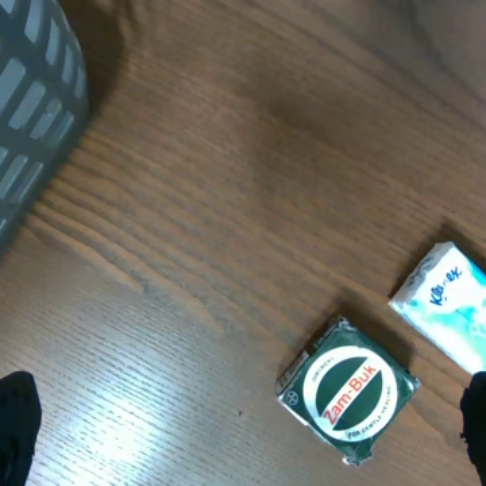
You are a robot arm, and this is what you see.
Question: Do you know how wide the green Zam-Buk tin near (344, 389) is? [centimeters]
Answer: 6.4

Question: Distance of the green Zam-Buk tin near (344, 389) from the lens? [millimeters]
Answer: 260

